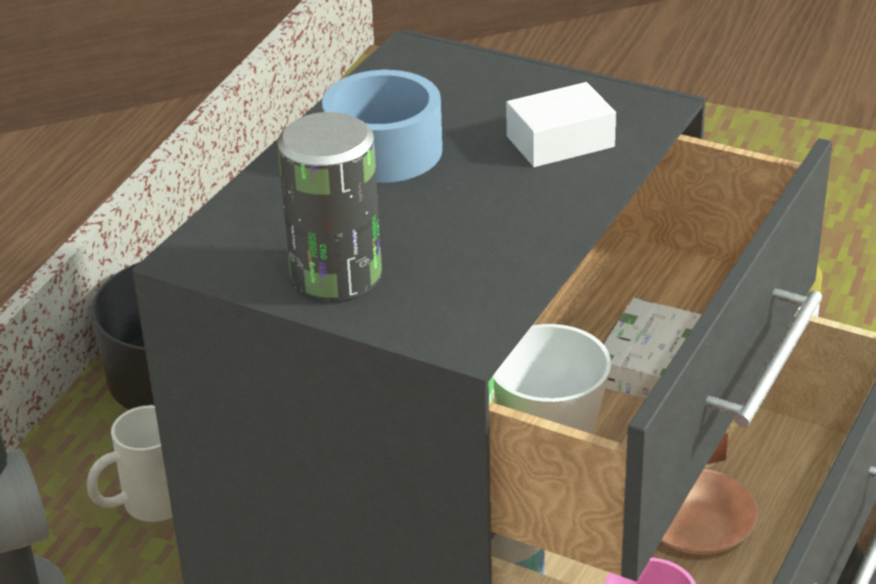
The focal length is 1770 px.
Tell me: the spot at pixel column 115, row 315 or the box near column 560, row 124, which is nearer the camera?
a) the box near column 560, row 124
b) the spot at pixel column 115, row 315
a
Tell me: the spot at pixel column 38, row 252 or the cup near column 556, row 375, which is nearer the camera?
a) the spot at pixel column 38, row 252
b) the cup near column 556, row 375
b
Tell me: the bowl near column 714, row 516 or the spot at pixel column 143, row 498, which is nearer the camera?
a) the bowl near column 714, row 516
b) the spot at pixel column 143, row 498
a
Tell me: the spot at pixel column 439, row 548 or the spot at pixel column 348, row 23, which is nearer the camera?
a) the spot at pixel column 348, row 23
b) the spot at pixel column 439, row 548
b
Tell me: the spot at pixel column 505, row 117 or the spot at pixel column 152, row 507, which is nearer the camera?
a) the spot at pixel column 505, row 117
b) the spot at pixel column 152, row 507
a
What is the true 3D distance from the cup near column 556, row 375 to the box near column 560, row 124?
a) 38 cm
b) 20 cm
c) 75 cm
b
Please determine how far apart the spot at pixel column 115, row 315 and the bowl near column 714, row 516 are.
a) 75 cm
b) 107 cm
a
